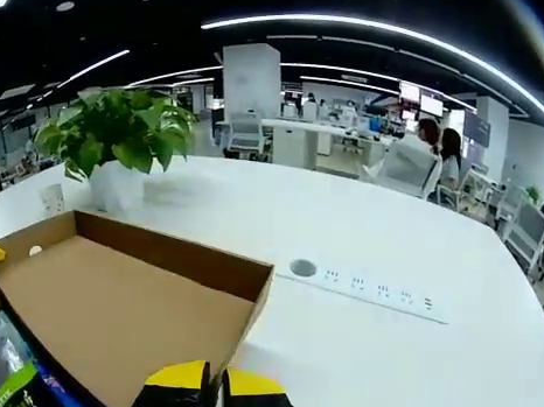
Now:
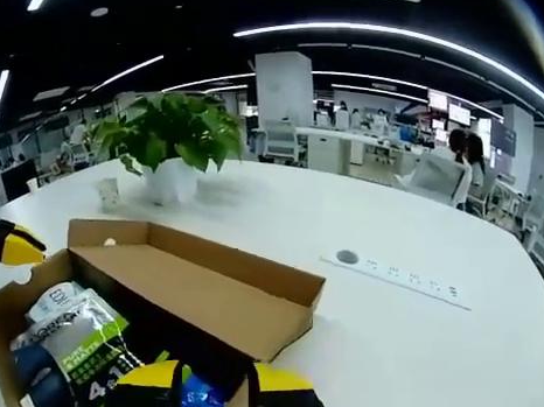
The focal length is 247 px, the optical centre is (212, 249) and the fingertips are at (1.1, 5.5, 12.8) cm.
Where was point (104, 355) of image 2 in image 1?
[15, 406]
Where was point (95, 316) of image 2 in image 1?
[11, 358]
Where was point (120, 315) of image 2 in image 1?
[31, 358]
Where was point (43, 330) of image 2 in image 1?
out of view
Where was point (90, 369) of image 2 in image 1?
out of view
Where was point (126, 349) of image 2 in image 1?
[32, 402]
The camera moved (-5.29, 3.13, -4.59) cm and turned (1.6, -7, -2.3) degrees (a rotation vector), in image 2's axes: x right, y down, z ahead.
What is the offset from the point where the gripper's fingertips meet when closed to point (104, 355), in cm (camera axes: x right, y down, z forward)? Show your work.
Same point in image 1: (15, 406)
Lens distortion: too large to triangulate
Depth by eye ~ 17.3 cm
Right of the camera ~ -8.8 cm
Down from the camera ~ 8.6 cm
From the fingertips = (right, down, depth) - fingertips = (-8.8, 8.6, 17.3) - (1.1, 5.5, 12.8) = (-9.9, 3.1, 4.5) cm
If I closed now, would that point be between the fingertips? no
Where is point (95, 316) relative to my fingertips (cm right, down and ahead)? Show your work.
Same point in image 1: (11, 358)
Lens distortion: too large to triangulate
Depth by eye ~ 21.0 cm
Right of the camera ~ -11.2 cm
Down from the camera ~ 6.4 cm
From the fingertips = (right, down, depth) - fingertips = (-11.2, 6.4, 21.0) - (1.1, 5.5, 12.8) = (-12.3, 0.9, 8.2) cm
If I closed now, would that point be between the fingertips? no
